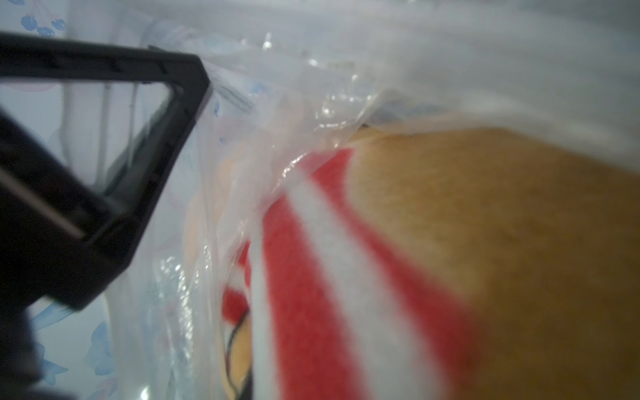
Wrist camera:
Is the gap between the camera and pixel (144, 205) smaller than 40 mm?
No
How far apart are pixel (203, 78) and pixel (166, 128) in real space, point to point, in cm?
2.6 cm
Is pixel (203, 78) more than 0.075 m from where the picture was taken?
Yes
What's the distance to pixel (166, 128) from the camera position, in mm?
89 mm
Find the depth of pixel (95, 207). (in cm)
6.6 cm
